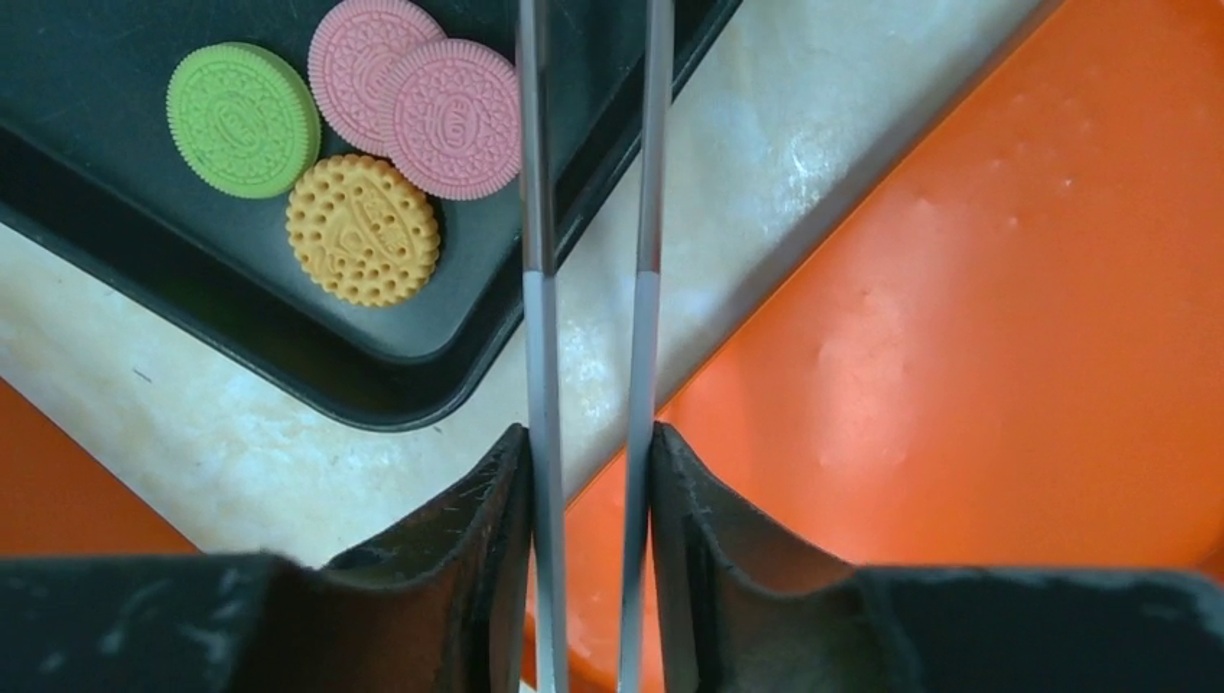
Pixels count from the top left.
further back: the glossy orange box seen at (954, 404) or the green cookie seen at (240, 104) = the glossy orange box
